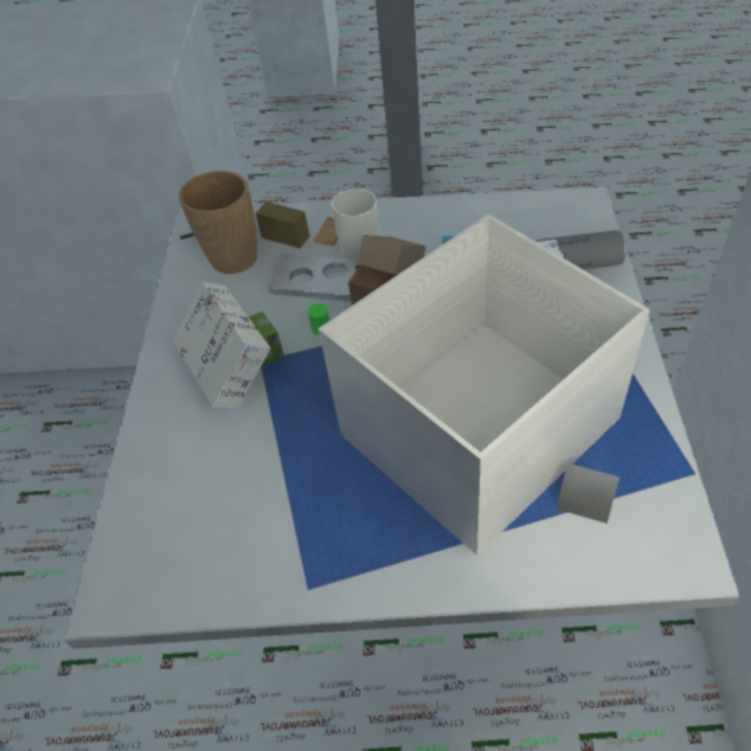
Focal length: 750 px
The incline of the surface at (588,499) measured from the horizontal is 44 deg.
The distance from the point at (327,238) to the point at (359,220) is 106 millimetres.
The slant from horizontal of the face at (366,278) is 1 deg.
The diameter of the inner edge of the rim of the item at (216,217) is 89 millimetres.
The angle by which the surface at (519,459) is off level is 90 deg.
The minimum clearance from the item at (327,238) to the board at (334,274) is 41 millimetres.
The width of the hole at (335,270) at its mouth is 38 millimetres.
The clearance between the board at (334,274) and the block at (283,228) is 29 millimetres.
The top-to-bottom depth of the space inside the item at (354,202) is 85 millimetres.
